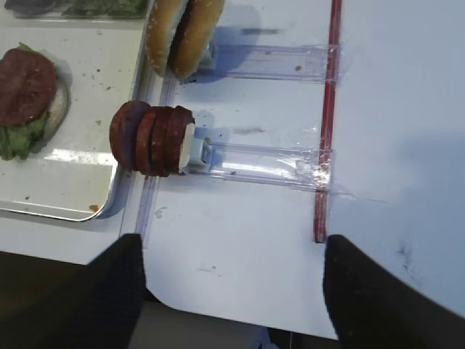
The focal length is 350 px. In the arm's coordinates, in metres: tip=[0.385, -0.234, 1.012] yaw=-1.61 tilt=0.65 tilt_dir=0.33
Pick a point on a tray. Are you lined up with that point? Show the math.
Tray: at (65, 182)
Where the gripper would land if lowered straight down: (293, 251)
Error right in the picture: about -0.229 m
Error up in the picture: about 0.067 m
Picture right, in the arm's axes = (cos(yaw), sin(yaw)) = (cos(-1.61), sin(-1.61)) = (-0.039, -0.999)
Picture up, in the arm's axes = (-sin(yaw), cos(yaw)) = (0.999, -0.039)
Move = error right * picture right + error up * picture up = -0.229 * (-0.039, -0.999) + 0.067 * (0.999, -0.039) = (0.076, 0.226) m
Target = tip + move = (0.385, -0.234) + (0.076, 0.226) = (0.461, -0.008) m
Distance to move = sqrt(0.076^2 + 0.226^2) = 0.238 m
Lined up (within 0.02 m)? 0.238 >= 0.02, so no
